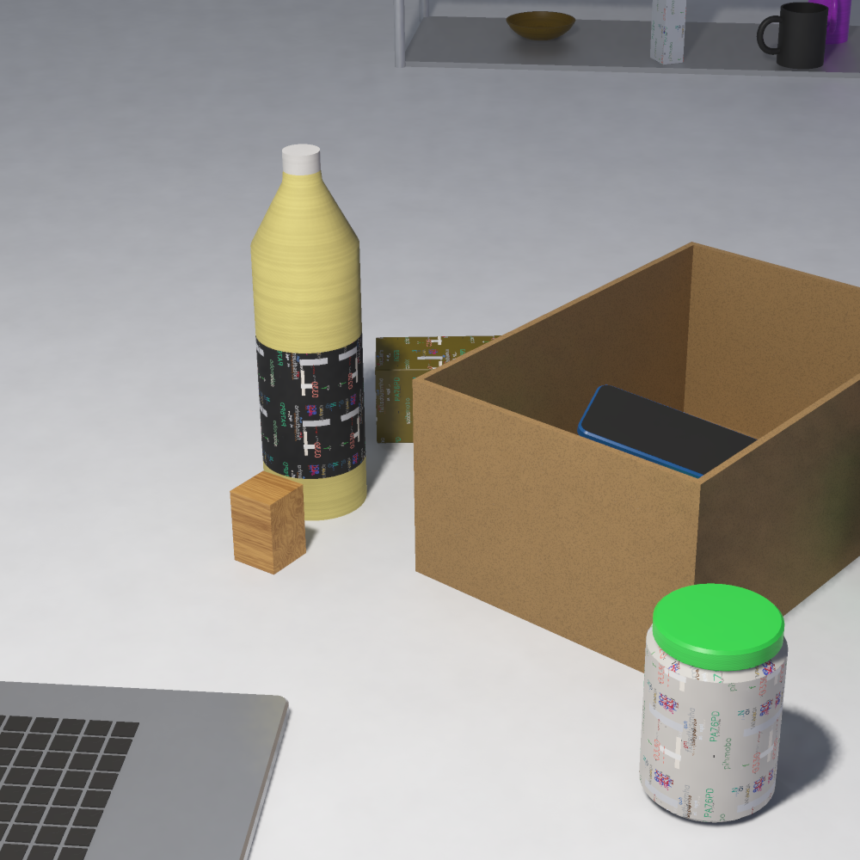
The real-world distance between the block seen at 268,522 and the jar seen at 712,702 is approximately 0.44 metres.
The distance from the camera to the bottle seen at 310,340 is 1.45 metres.
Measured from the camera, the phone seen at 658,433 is 1.45 metres away.
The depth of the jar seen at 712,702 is 1.12 metres.
